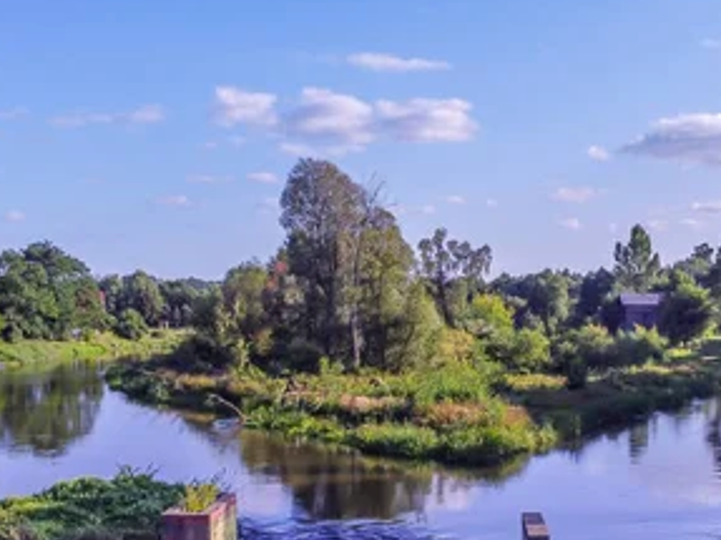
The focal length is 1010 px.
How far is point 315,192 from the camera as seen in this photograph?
184 ft

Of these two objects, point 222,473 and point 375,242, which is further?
point 375,242

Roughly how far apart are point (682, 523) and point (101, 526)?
41.0 ft

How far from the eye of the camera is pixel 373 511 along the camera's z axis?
2453 centimetres

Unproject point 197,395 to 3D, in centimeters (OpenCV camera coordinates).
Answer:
(-830, 652, 5281)

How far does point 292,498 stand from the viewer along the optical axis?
2615cm

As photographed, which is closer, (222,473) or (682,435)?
(222,473)

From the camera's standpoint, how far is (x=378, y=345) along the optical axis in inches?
2118

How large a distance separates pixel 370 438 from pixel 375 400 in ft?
19.3

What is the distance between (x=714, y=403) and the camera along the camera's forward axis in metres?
51.0

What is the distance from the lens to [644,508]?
78.5ft

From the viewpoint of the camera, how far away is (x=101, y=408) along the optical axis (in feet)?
171

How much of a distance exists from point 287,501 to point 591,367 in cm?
3666

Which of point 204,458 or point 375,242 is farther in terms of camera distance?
point 375,242

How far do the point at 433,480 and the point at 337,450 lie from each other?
6889mm

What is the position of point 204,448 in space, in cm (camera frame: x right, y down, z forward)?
(-549, 638, 3632)

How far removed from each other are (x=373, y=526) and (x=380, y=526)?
17 centimetres

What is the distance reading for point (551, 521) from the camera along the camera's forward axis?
73.8 ft

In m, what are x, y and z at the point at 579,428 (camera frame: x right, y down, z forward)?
(8.69, 6.29, 39.30)

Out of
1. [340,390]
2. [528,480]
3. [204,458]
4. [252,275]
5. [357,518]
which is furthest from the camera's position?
[252,275]

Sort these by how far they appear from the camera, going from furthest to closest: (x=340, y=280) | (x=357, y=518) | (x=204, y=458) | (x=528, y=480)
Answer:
(x=340, y=280) → (x=204, y=458) → (x=528, y=480) → (x=357, y=518)

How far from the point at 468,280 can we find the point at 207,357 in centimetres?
1734

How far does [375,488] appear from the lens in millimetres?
27688
